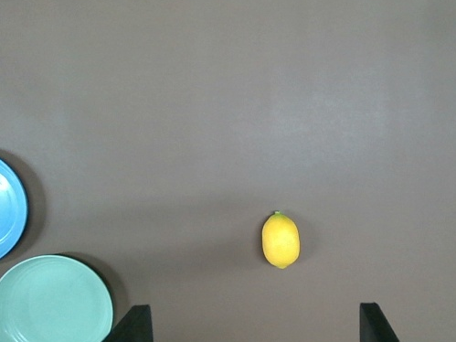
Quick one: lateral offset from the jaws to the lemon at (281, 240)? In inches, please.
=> Right: 0.6 inches.
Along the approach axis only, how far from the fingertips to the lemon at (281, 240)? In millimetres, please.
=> 380 millimetres.
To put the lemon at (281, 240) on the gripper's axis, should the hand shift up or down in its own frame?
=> Down.
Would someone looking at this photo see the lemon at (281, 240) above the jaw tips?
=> Yes.
